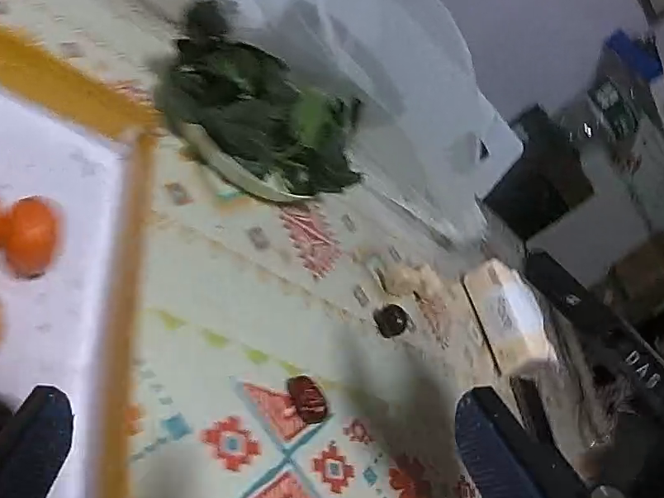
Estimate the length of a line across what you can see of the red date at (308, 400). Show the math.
Actual size ≈ 3.4 cm
Edge pixels: (297, 375), (318, 423)
Size in the image = √((318 − 297)² + (423 − 375)²) = 52 px
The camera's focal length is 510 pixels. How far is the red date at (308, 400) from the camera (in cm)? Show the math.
Depth = focal length × actual size / size in the image = 510 × 3.4 / 52 = 33.3 cm
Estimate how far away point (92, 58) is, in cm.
35.8
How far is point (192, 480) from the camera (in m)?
0.229
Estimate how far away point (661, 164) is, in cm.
186.0
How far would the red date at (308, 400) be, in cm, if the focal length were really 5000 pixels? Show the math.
Depth = focal length × actual size / size in the image = 5000 × 3.4 / 52 = 326.9 cm
